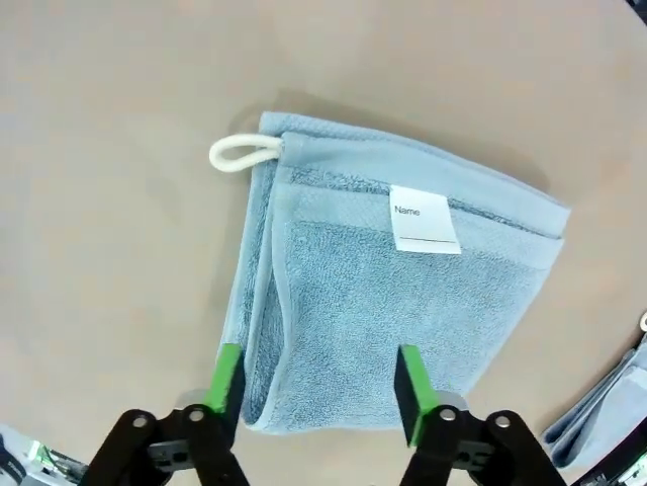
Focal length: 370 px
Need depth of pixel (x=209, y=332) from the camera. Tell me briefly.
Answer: From where the picture was taken, pixel (x=209, y=332) is about 22.2 cm away.
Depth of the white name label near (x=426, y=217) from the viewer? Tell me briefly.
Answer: The depth of the white name label near (x=426, y=217) is 17.1 cm.
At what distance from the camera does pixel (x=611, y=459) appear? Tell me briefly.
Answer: The depth of pixel (x=611, y=459) is 99.6 cm.
